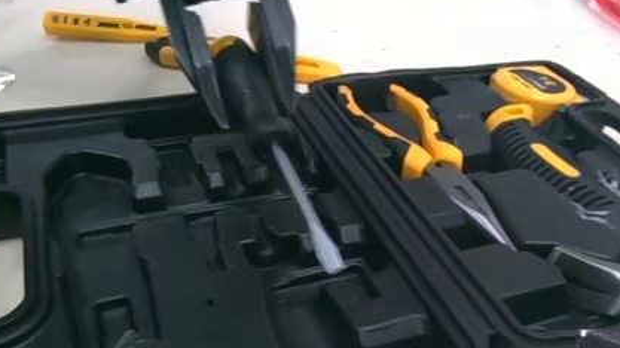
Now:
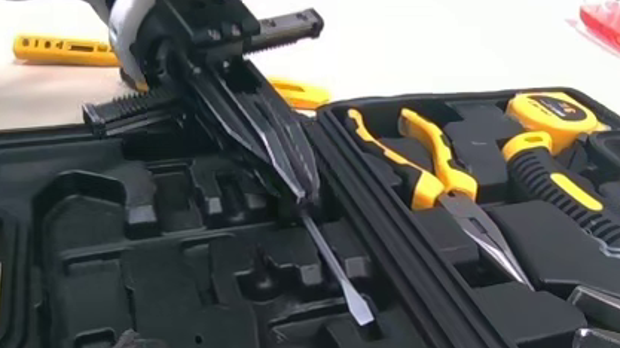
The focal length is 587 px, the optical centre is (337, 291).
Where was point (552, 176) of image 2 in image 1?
[532, 145]
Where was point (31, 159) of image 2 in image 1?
[39, 140]
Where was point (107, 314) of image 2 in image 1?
[123, 282]
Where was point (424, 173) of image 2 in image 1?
[412, 145]
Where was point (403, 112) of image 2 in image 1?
[391, 87]
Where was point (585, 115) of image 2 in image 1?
[564, 87]
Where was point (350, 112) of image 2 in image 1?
[340, 88]
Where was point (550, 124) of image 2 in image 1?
[531, 96]
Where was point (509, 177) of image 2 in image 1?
[492, 147]
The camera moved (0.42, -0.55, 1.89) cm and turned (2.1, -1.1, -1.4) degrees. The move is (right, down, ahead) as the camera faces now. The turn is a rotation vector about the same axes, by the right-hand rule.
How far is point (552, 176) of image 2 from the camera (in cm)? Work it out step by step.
Same point in image 1: (532, 145)
Lens distortion: small
With the camera's turn undone = (532, 145) rotated by (-2.1, 1.1, 1.4) degrees = (546, 172)
Parallax in x = 546 - 552 = -6 px, too small to triangulate
Depth: about 28.9 cm
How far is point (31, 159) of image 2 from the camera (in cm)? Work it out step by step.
Same point in image 1: (39, 140)
Lens distortion: small
With the camera's turn undone = (39, 140) rotated by (-2.1, 1.1, 1.4) degrees = (59, 157)
Parallax in x = 59 - 31 = 28 px
Pixels from centre = 59 - 337 = -278 px
Depth = (focal length * move right - pixels from centre * move ahead) / parallax = (587 * 0.42 - (-278) * 1.89) / 28 = (246.54 - (-525.42)) / 28 = 771.96 / 28 = 27.6 cm
